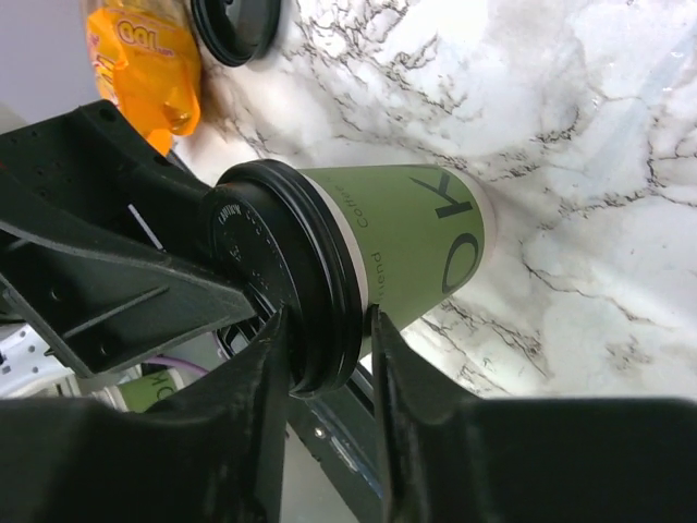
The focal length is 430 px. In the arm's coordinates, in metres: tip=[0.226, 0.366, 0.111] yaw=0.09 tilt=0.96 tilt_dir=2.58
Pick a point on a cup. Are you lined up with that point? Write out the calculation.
Cup: at (414, 234)
Spot straight below the gripper: (469, 265)
Offset right in the picture ≈ 0.005 m (as if seen from straight overhead; perspective puts the point's pixel left of the landing spot)
Offset up in the picture ≈ 0.025 m
Picture right, in the arm's axes = (cos(yaw), sin(yaw)) = (cos(0.09), sin(0.09)) = (0.996, 0.090)
Picture up, in the arm's axes = (-sin(yaw), cos(yaw)) = (-0.090, 0.996)
Move = offset right × picture right + offset up × picture up = 0.005 × (0.996, 0.090) + 0.025 × (-0.090, 0.996) = (0.003, 0.025) m
Goal = tip + move = (0.226, 0.366) + (0.003, 0.025) = (0.229, 0.391) m
Length of the move = √(0.003² + 0.025²) = 0.025 m
Lined up (within 0.02 m)? 0.025 ≥ 0.02, so no
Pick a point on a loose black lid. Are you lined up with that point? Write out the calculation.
Loose black lid: at (234, 22)
Spot straight below the gripper: (469, 265)
Offset right in the picture ≈ -0.216 m
Offset up in the picture ≈ 0.131 m
Picture right, in the arm's axes = (cos(yaw), sin(yaw)) = (cos(0.09), sin(0.09)) = (0.996, 0.090)
Picture up, in the arm's axes = (-sin(yaw), cos(yaw)) = (-0.090, 0.996)
Move = offset right × picture right + offset up × picture up = -0.216 × (0.996, 0.090) + 0.131 × (-0.090, 0.996) = (-0.227, 0.111) m
Goal = tip + move = (0.226, 0.366) + (-0.227, 0.111) = (-0.001, 0.477) m
Length of the move = √((-0.227)² + 0.111²) = 0.253 m
Lined up (within 0.02 m)? 0.253 ≥ 0.02, so no
